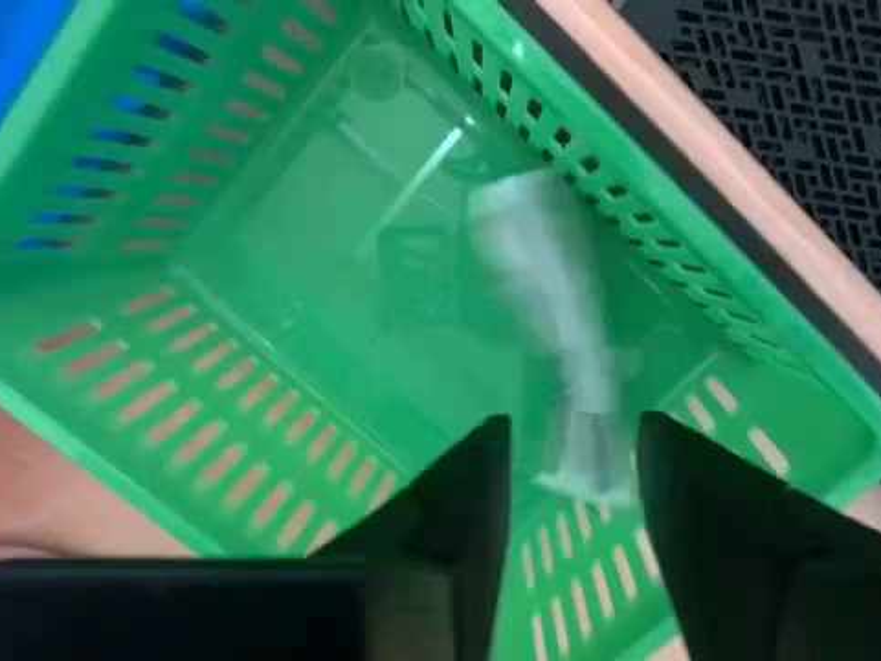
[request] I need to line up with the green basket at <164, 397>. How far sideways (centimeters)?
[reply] For the green basket at <164, 397>: 8.9 centimeters left.
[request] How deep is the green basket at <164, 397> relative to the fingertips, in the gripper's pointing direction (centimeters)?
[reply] About 2.3 centimeters.
